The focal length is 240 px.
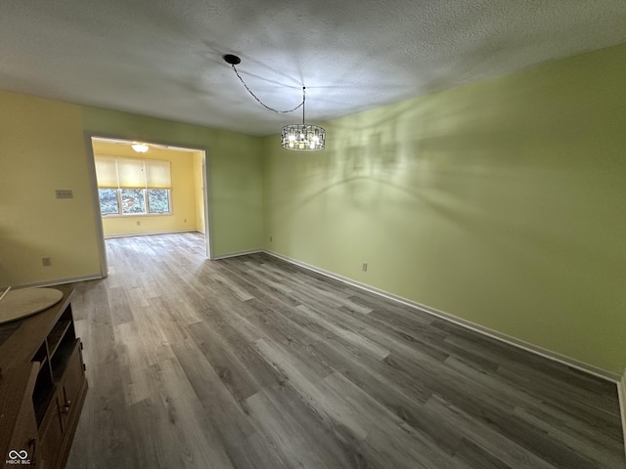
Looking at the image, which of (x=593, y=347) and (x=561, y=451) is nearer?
(x=561, y=451)

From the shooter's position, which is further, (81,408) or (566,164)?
(566,164)

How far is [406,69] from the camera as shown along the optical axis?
2.18 metres

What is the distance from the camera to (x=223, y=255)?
5.02 metres

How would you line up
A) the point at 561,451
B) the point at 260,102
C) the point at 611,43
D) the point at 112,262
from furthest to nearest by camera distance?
the point at 112,262 > the point at 260,102 > the point at 611,43 > the point at 561,451

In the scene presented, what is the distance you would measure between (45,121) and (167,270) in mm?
2525

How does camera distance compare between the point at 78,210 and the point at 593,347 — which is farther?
the point at 78,210

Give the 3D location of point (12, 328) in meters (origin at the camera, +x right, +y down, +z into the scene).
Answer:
(-1.44, 0.45, 1.16)

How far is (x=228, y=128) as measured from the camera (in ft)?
14.9

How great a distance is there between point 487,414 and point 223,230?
15.4 feet

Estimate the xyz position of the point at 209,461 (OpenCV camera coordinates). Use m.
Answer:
(-0.54, 1.19, 1.27)

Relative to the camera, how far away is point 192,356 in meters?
2.07

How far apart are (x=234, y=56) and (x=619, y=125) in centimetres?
296

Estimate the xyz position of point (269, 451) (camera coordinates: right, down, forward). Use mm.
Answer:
(-238, 1191, 1326)

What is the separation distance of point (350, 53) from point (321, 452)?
2.72m

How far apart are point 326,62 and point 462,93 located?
4.82ft

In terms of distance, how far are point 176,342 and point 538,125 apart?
3.73 metres

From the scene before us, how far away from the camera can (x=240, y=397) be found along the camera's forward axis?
5.49 ft

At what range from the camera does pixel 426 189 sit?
2789mm

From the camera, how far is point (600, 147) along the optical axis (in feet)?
6.00

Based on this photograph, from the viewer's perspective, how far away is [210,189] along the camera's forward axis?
15.4ft

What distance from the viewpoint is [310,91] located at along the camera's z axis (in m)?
2.69

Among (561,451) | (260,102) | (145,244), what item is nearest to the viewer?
(561,451)
